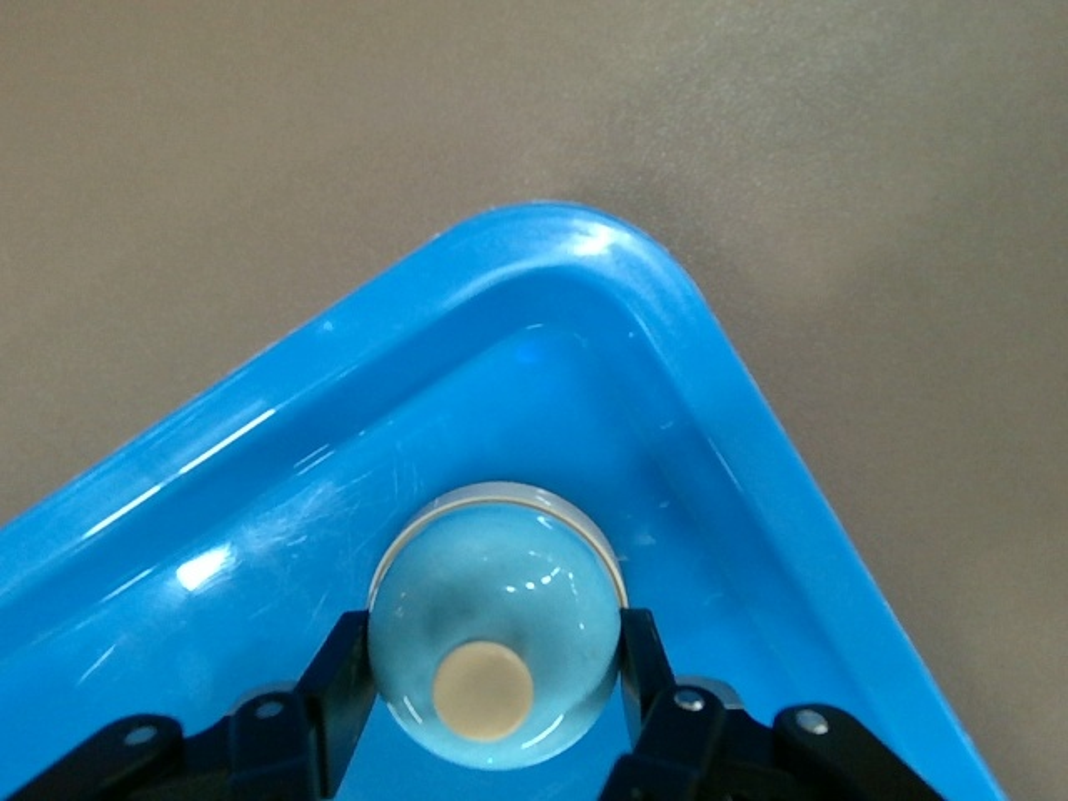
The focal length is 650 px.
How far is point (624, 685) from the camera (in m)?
0.142
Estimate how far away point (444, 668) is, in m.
0.125
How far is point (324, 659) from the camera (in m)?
0.131
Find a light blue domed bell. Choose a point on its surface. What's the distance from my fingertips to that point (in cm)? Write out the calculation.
Where the fingertips would meet: at (495, 638), depth ≈ 16.4 cm
Light blue domed bell: at (491, 624), depth ≈ 13.0 cm
Ahead = object depth - fingertip depth = 13.0 - 16.4 = -3.4 cm
Right of the fingertips ≈ 0.2 cm
Down from the fingertips ≈ -1.5 cm
Straight-line distance = √(ahead² + right² + down²) = √((-3.4)² + 0.2² + (-1.5)²) = 3.7 cm
